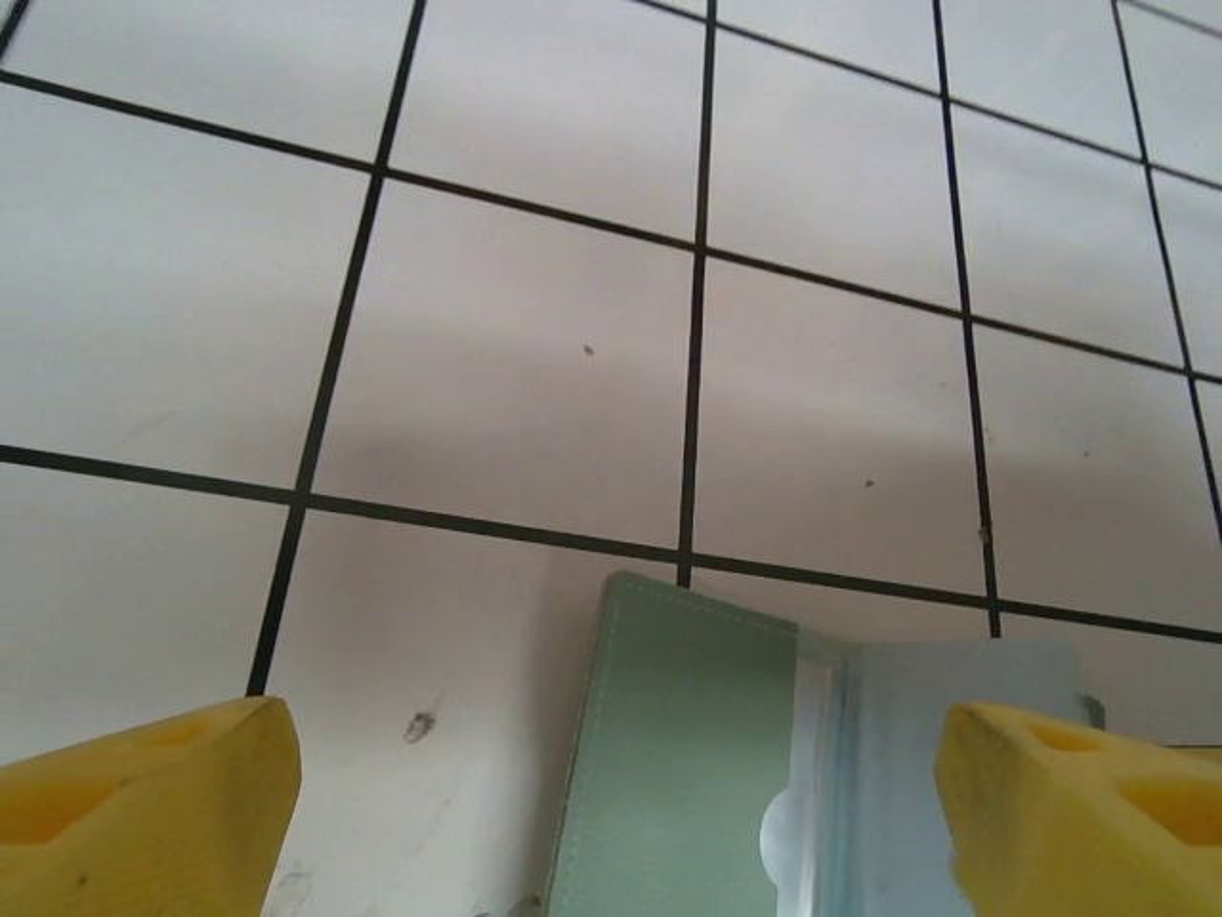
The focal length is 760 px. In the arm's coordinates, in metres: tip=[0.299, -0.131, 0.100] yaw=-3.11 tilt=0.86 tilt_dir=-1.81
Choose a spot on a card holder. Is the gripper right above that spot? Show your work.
Card holder: pixel (688, 765)
Where the gripper would land: (498, 740)
Gap right in the picture ≈ 0.048 m
Gap up in the picture ≈ -0.006 m
Picture right, in the arm's axes = (cos(yaw), sin(yaw)) = (cos(-3.11), sin(-3.11)) = (-1.000, -0.032)
Picture up, in the arm's axes = (-sin(yaw), cos(yaw)) = (0.032, -1.000)
Move = gap right × picture right + gap up × picture up = 0.048 × (-1.000, -0.032) + (-0.006) × (0.032, -1.000) = (-0.048, 0.004) m
Goal = tip + move = (0.299, -0.131) + (-0.048, 0.004) = (0.251, -0.127) m
Length of the move = √((-0.048)² + 0.004²) = 0.048 m
Lined up (within 0.02 m)? 0.048 ≥ 0.02, so no
